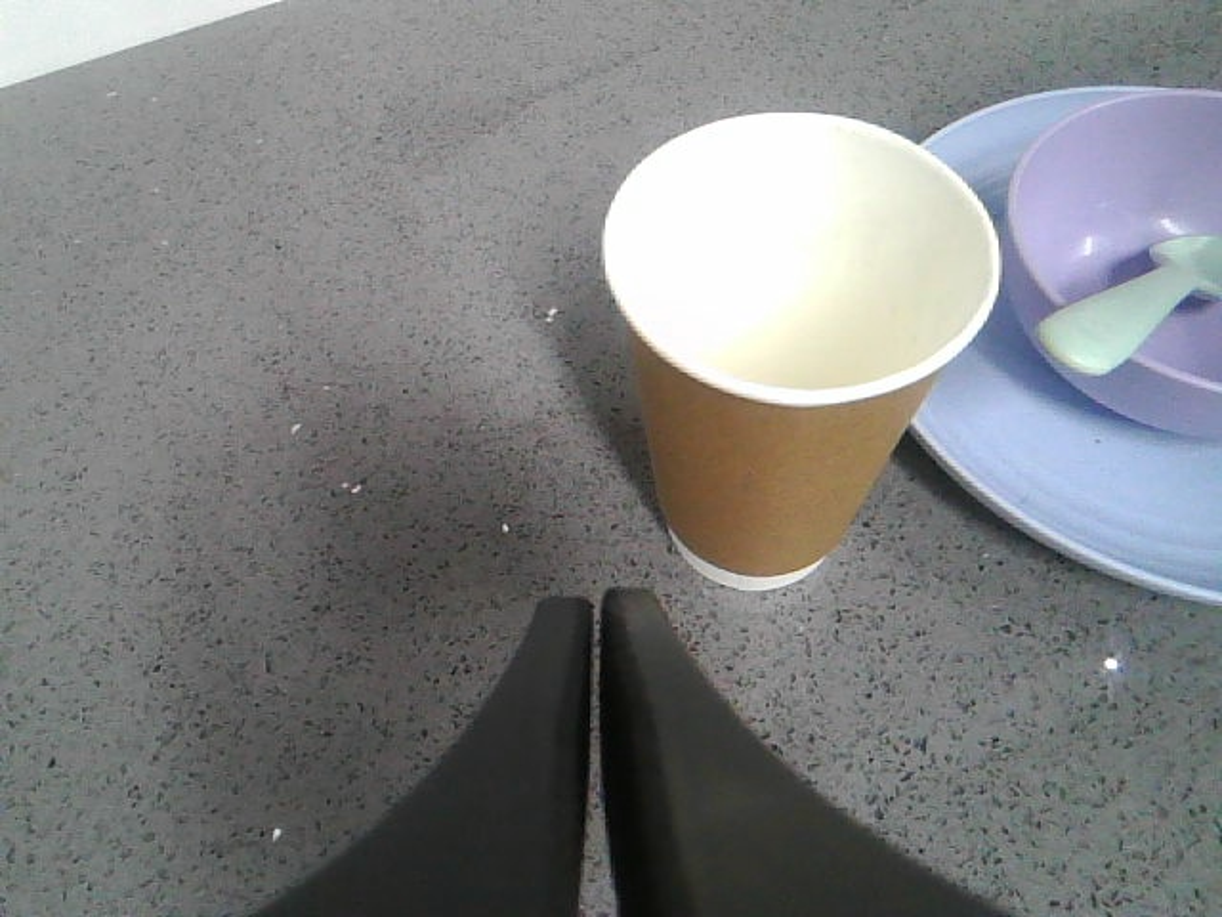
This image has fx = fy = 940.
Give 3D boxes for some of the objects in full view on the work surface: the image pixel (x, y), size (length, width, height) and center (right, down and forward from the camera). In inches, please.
- brown cup: [791, 291], [3.4, 3.3, 5.1], [1.9, -0.6, 10.5] in

